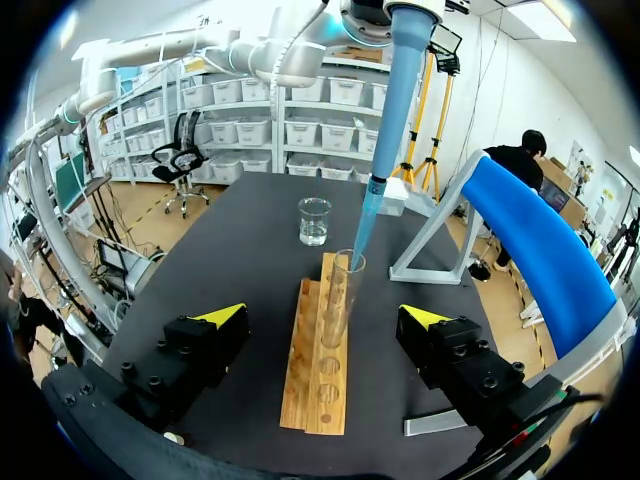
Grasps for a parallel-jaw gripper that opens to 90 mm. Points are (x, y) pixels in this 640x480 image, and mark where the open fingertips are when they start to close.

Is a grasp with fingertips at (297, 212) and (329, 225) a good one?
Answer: Yes

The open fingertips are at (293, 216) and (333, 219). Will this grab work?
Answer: Yes

